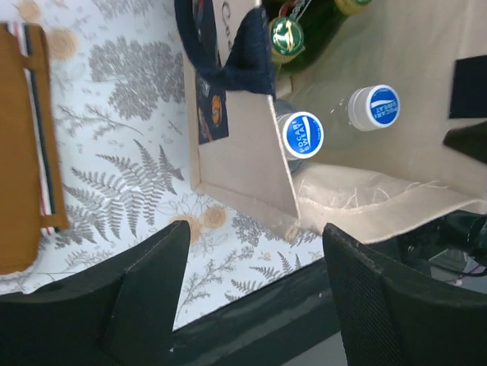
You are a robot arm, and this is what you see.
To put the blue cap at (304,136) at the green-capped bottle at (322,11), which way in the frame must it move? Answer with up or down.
up
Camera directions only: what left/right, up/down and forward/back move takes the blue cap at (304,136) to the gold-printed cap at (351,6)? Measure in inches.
1.5 inches to the right / 3.9 inches up / 1.2 inches forward
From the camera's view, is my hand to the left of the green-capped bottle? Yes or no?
yes
